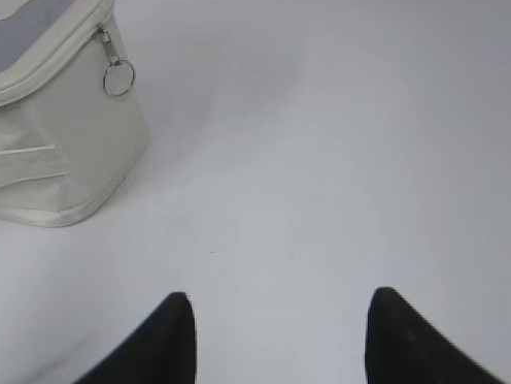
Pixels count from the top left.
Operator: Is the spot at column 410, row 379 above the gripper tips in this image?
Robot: nope
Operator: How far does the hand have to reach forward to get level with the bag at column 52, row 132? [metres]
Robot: approx. 0.232 metres
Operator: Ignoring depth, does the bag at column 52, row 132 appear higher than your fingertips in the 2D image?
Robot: yep
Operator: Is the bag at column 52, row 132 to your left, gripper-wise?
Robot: yep
